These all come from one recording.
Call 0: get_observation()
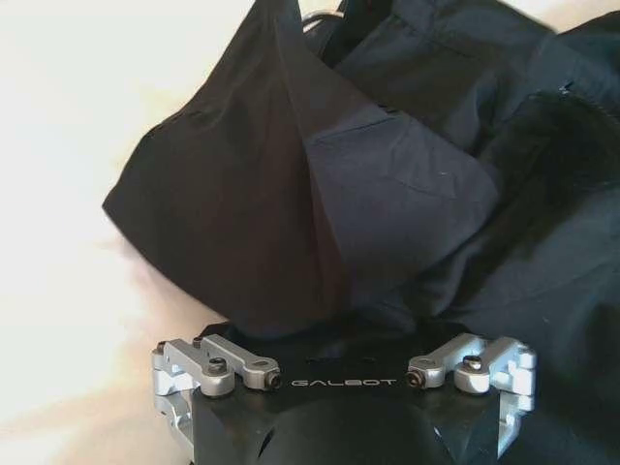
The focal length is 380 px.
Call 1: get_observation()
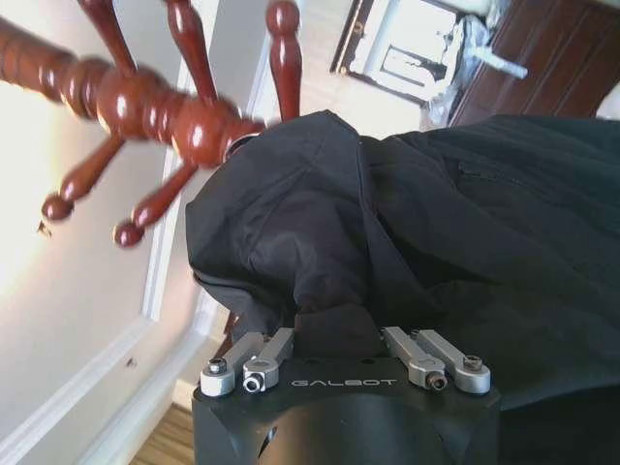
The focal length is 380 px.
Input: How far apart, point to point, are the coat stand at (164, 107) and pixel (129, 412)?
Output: 404.5 cm
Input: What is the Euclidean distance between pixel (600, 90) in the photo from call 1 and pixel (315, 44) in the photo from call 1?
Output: 208.3 cm
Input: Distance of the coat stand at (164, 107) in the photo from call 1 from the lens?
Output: 41.2 cm
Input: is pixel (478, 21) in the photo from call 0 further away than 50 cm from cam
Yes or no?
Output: no
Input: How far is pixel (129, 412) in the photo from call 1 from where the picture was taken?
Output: 364.7 cm
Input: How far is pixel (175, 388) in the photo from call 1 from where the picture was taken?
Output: 427.1 cm
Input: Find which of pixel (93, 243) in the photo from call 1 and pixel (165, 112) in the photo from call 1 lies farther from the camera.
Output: pixel (93, 243) in the photo from call 1
